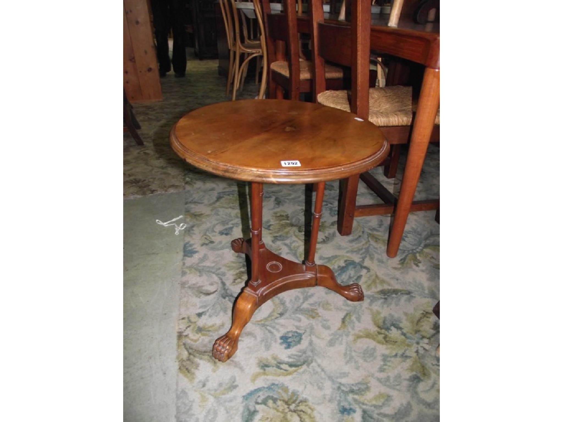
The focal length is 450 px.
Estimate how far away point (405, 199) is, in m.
1.489
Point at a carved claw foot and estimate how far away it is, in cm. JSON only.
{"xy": [337, 287], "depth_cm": 139.8}
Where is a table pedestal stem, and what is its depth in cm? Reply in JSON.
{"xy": [275, 273], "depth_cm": 135.7}
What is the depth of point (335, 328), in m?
1.306
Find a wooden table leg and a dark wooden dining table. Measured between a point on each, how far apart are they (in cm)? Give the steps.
Wooden table leg: pixel (415, 153), depth ≈ 140.4 cm
Dark wooden dining table: pixel (427, 103), depth ≈ 131.9 cm
Difference across the image ≈ 13.8 cm
Depth difference = 140.4 - 131.9 = 8.5 cm
Straight-line distance = sqrt(difference across the image^2 + depth difference^2) = sqrt(13.8^2 + 8.5^2) = 16.2 cm
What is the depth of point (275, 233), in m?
1.718
